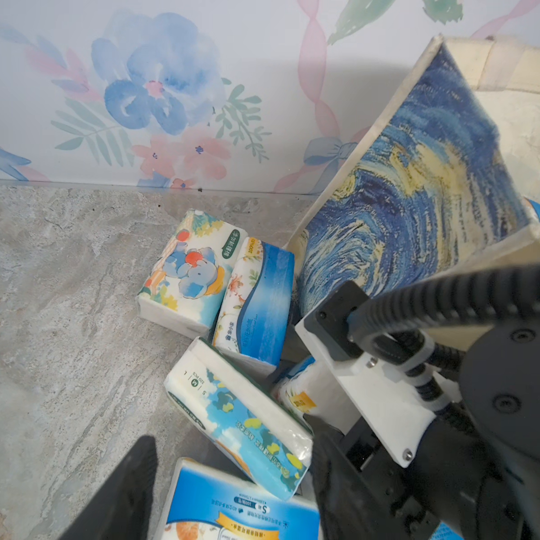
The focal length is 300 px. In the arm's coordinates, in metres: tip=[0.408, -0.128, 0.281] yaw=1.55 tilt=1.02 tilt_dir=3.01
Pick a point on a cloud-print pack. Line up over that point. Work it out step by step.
Cloud-print pack: at (239, 420)
Spot straight below the gripper: (193, 460)
Gap right in the picture ≈ 0.036 m
Gap up in the picture ≈ 0.028 m
Picture right, in the arm's axes = (cos(yaw), sin(yaw)) = (cos(1.55), sin(1.55)) = (0.021, 1.000)
Picture up, in the arm's axes = (-sin(yaw), cos(yaw)) = (-1.000, 0.021)
Move = gap right × picture right + gap up × picture up = 0.036 × (0.021, 1.000) + 0.028 × (-1.000, 0.021) = (-0.027, 0.037) m
Goal = tip + move = (0.408, -0.128) + (-0.027, 0.037) = (0.381, -0.091) m
Distance to move = √((-0.027)² + 0.037²) = 0.046 m
Lined up before moving (within 0.02 m)? 0.046 ≥ 0.02, so no
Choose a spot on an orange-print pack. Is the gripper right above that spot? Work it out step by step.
Orange-print pack: at (239, 510)
Spot straight below the gripper: (193, 460)
Gap right in the picture ≈ 0.041 m
Gap up in the picture ≈ -0.034 m
Picture right, in the arm's axes = (cos(yaw), sin(yaw)) = (cos(1.55), sin(1.55)) = (0.021, 1.000)
Picture up, in the arm's axes = (-sin(yaw), cos(yaw)) = (-1.000, 0.021)
Move = gap right × picture right + gap up × picture up = 0.041 × (0.021, 1.000) + (-0.034) × (-1.000, 0.021) = (0.035, 0.040) m
Goal = tip + move = (0.408, -0.128) + (0.035, 0.040) = (0.443, -0.088) m
Distance to move = √(0.035² + 0.040²) = 0.053 m
Lined up (within 0.02 m)? 0.053 ≥ 0.02, so no
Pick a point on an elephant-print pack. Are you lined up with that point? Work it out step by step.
Elephant-print pack: at (188, 272)
Spot straight below the gripper: (193, 460)
Gap right in the picture ≈ -0.019 m
Gap up in the picture ≈ 0.179 m
Picture right, in the arm's axes = (cos(yaw), sin(yaw)) = (cos(1.55), sin(1.55)) = (0.021, 1.000)
Picture up, in the arm's axes = (-sin(yaw), cos(yaw)) = (-1.000, 0.021)
Move = gap right × picture right + gap up × picture up = -0.019 × (0.021, 1.000) + 0.179 × (-1.000, 0.021) = (-0.179, -0.015) m
Goal = tip + move = (0.408, -0.128) + (-0.179, -0.015) = (0.229, -0.143) m
Distance to move = √((-0.179)² + (-0.015)²) = 0.180 m
Lined up (within 0.02 m)? 0.180 ≥ 0.02, so no
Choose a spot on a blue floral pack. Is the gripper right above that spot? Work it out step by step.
Blue floral pack: at (258, 298)
Spot straight below the gripper: (193, 460)
Gap right in the picture ≈ 0.058 m
Gap up in the picture ≈ 0.140 m
Picture right, in the arm's axes = (cos(yaw), sin(yaw)) = (cos(1.55), sin(1.55)) = (0.021, 1.000)
Picture up, in the arm's axes = (-sin(yaw), cos(yaw)) = (-1.000, 0.021)
Move = gap right × picture right + gap up × picture up = 0.058 × (0.021, 1.000) + 0.140 × (-1.000, 0.021) = (-0.139, 0.061) m
Goal = tip + move = (0.408, -0.128) + (-0.139, 0.061) = (0.269, -0.067) m
Distance to move = √((-0.139)² + 0.061²) = 0.152 m
Lined up (within 0.02 m)? 0.152 ≥ 0.02, so no
